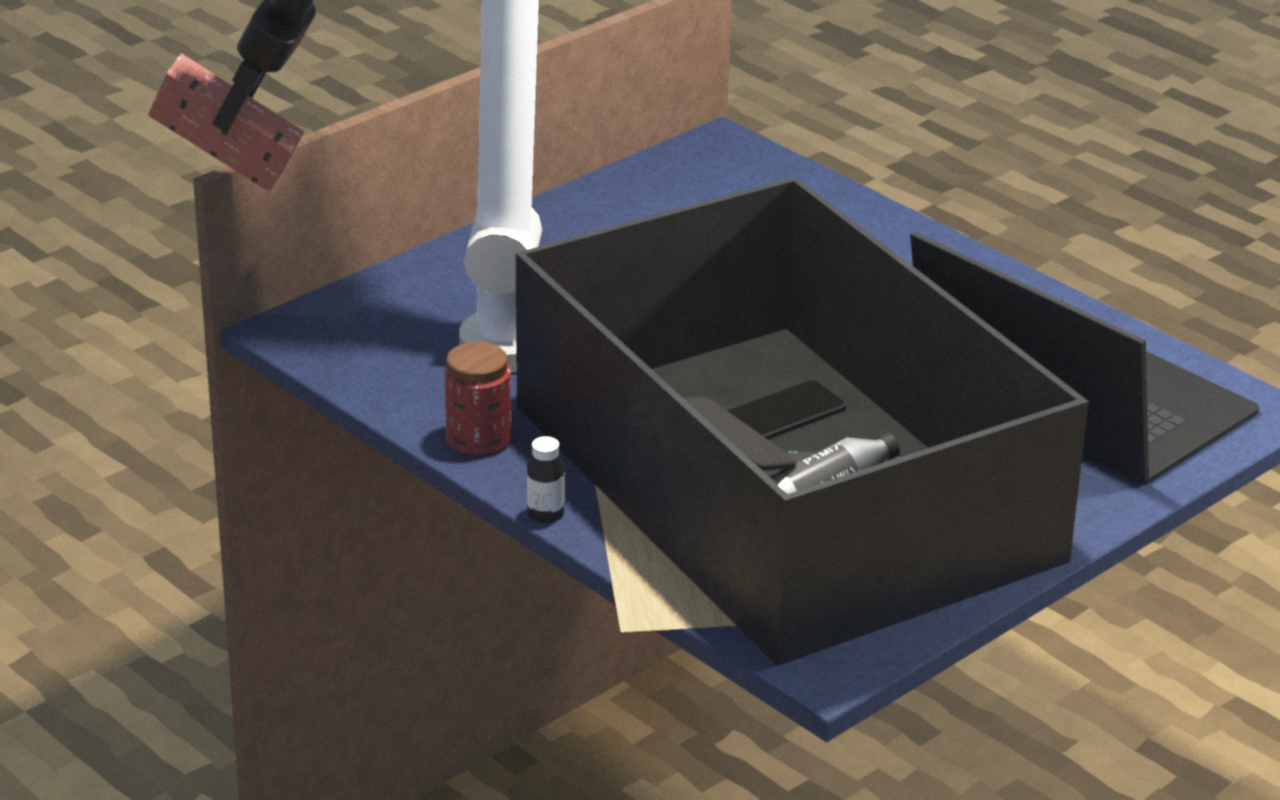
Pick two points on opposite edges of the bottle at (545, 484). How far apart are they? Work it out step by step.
True span ≈ 10.5 cm
Opposite edges: (545, 437), (545, 523)
Span in the image = 523 − 437 = 86 px
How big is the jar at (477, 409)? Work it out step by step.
True span ≈ 13.6 cm
Opposite edges: (477, 342), (477, 455)
Span in the image = 455 − 342 = 113 px
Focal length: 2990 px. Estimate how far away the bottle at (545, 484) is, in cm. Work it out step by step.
Depth = focal length × true span ÷ span in the image = 2990 × 10.5 ÷ 86 = 365.1 cm
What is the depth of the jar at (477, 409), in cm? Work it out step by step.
Depth = focal length × true span ÷ span in the image = 2990 × 13.6 ÷ 113 = 359.9 cm
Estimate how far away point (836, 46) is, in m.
6.751
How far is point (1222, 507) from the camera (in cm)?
522.3
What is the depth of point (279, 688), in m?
4.213
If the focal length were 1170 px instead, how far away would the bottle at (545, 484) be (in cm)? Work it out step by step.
Depth = focal length × true span ÷ span in the image = 1170 × 10.5 ÷ 86 = 142.8 cm
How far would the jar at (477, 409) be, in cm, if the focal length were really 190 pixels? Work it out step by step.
Depth = focal length × true span ÷ span in the image = 190 × 13.6 ÷ 113 = 22.9 cm
